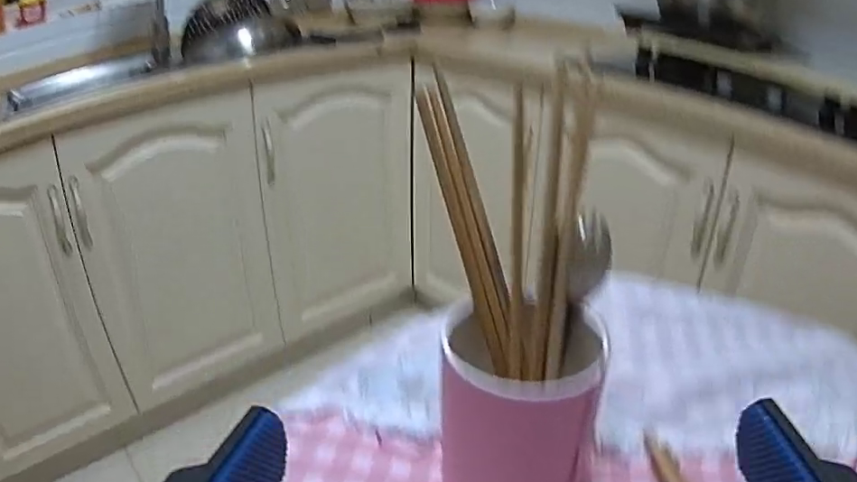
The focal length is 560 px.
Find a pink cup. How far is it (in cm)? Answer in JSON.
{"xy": [516, 440], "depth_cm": 24.2}
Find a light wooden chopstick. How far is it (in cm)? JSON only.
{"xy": [666, 469], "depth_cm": 31.9}
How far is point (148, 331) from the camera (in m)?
1.012
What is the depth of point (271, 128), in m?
1.087
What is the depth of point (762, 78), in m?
0.904
